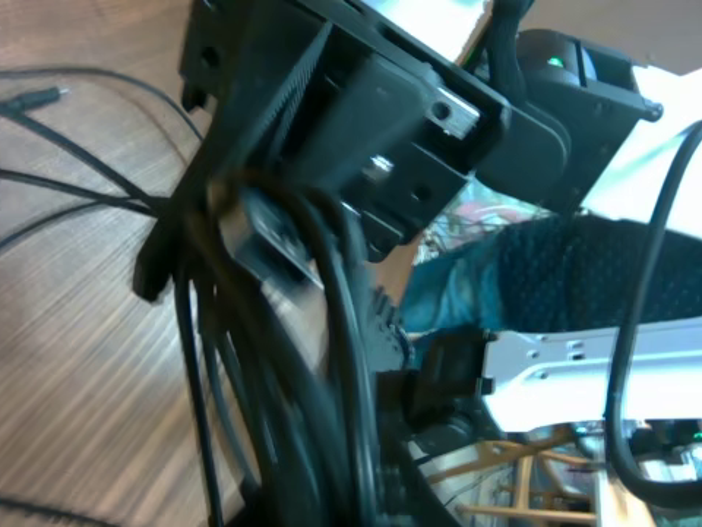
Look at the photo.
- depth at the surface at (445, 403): 35.7 centimeters
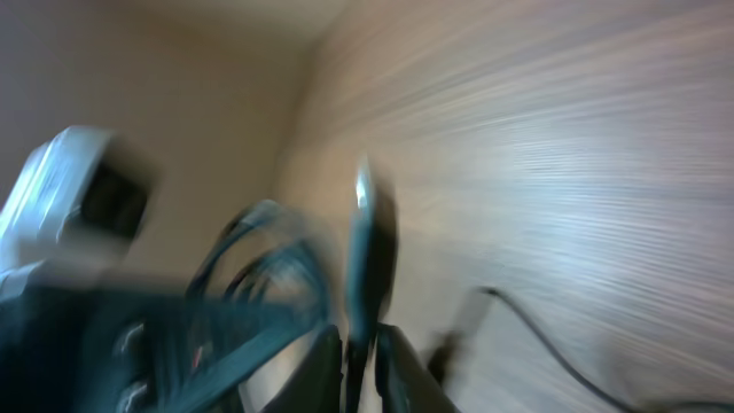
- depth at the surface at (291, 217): 71.2 centimeters
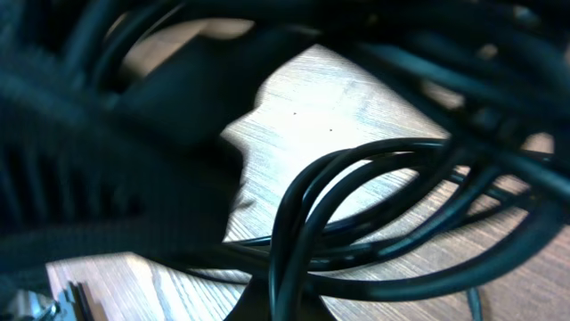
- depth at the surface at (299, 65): 42.7 centimeters
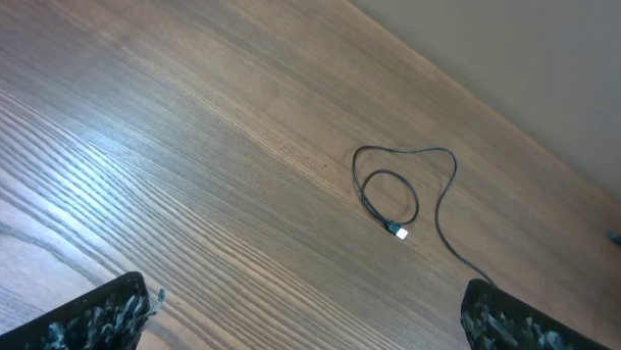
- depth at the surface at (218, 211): 39.3 centimeters
